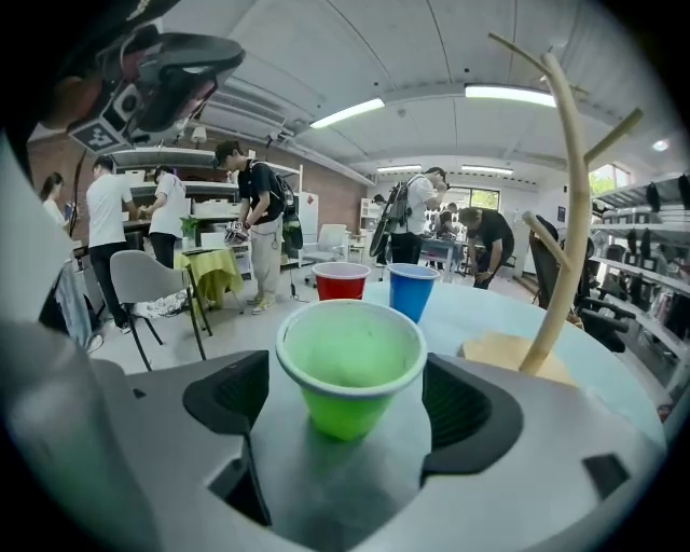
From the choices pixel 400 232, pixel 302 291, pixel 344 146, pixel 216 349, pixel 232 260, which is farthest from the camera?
pixel 344 146

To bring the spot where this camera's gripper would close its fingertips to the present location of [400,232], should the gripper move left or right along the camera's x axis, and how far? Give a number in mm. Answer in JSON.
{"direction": "right", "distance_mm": 607}

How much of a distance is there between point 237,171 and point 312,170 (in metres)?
2.45

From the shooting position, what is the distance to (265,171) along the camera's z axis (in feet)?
3.96

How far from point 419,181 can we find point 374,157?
3.38m

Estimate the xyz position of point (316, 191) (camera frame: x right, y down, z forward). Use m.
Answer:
(-0.726, -2.335, 4.304)

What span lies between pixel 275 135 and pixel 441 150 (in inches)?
141.42

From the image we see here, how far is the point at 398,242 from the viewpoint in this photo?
1.66 meters

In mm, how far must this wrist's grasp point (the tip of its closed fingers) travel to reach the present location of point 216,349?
1511

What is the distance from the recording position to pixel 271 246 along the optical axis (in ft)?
4.91

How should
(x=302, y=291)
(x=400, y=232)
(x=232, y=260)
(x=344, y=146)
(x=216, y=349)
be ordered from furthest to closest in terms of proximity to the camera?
(x=344, y=146), (x=302, y=291), (x=400, y=232), (x=232, y=260), (x=216, y=349)

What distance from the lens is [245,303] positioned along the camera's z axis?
1.82 meters

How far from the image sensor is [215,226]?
1909mm

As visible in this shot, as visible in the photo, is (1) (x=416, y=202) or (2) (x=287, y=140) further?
(2) (x=287, y=140)

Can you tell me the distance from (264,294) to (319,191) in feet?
12.31

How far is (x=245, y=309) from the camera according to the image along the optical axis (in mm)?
1686

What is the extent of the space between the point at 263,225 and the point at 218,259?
1.630ft

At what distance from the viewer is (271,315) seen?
1.64 metres

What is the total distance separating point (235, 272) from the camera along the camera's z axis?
1.34 m

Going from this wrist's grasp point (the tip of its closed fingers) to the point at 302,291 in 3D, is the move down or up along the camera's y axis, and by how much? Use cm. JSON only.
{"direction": "down", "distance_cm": 19.4}

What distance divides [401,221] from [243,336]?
185.3cm

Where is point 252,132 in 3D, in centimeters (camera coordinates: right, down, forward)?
(-172.7, -275.2, 234.2)

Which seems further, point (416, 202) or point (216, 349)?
point (416, 202)

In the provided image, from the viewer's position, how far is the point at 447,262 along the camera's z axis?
1740 millimetres

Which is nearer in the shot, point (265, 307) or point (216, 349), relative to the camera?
point (216, 349)

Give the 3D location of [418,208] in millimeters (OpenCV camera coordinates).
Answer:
(766, -657, 1491)

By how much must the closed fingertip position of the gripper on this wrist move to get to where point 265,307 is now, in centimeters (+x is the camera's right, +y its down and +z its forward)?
(-83.2, 31.6, 158.2)
